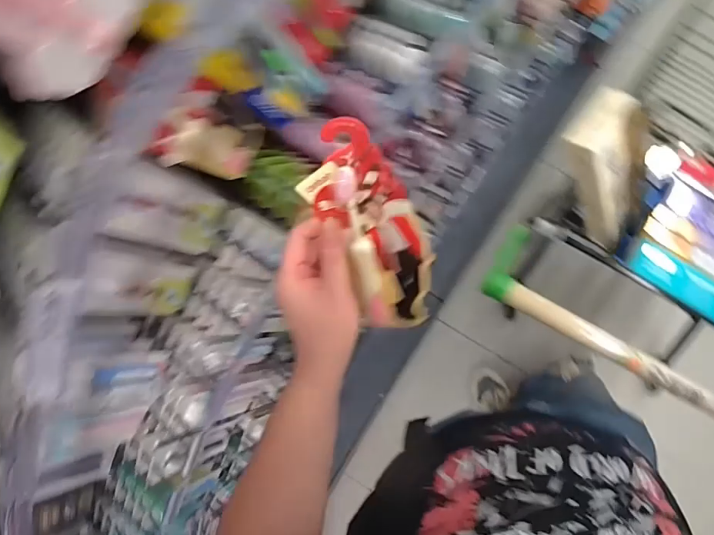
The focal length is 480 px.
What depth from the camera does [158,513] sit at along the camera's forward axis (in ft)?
1.98

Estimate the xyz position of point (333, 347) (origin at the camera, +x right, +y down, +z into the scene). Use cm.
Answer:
(-2.2, 6.8, 40.6)

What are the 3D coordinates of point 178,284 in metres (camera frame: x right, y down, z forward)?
(-0.209, 0.016, 0.522)

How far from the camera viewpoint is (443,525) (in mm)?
308

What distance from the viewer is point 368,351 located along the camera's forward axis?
111.0 cm

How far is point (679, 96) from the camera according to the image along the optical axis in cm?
84.5

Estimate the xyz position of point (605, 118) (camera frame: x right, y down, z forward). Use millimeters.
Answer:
(298, -195, 513)

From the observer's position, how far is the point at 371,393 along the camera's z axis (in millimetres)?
1244

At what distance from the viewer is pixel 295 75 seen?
422 millimetres

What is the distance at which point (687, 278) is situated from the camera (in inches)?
19.49

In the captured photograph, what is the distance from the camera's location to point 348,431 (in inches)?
51.06

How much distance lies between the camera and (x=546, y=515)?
0.28m
